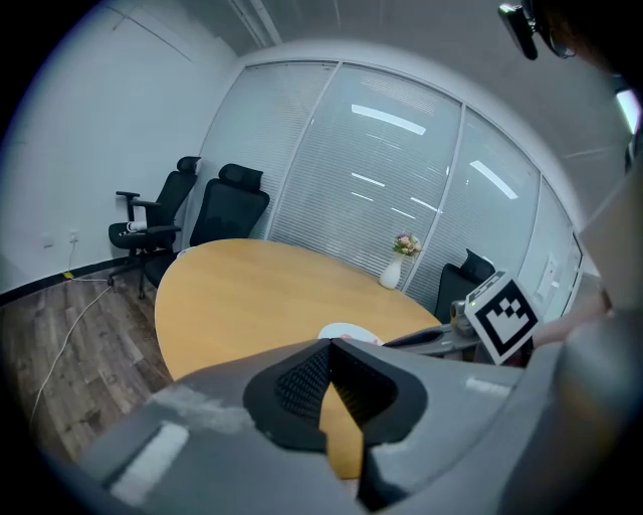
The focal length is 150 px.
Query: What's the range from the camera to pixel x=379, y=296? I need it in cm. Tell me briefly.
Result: Roughly 58.6 centimeters from the viewpoint.
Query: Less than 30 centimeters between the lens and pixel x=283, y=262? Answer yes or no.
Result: no
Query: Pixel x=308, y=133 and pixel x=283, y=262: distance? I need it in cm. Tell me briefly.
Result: Looks like 95.1 centimeters.
